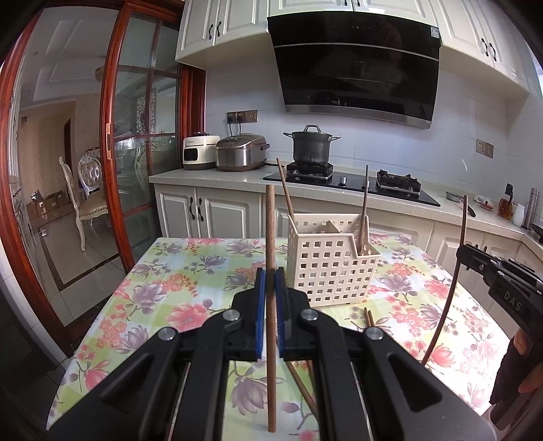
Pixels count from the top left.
Can you tell how far the spot at pixel (284, 345) is from the camera, in millimeters?
Answer: 63 millimeters
how much behind the spot at pixel (247, 354) is the spot at pixel (430, 249)
I need it in millimeters.
Answer: 616 millimeters
Checking: how far is the spot at pixel (418, 186) from my camera right now, in millimeters?
Answer: 784 millimeters
Quick one: the spot at pixel (417, 262) or the spot at pixel (211, 231), which is farther out from the camera?
Answer: the spot at pixel (211, 231)
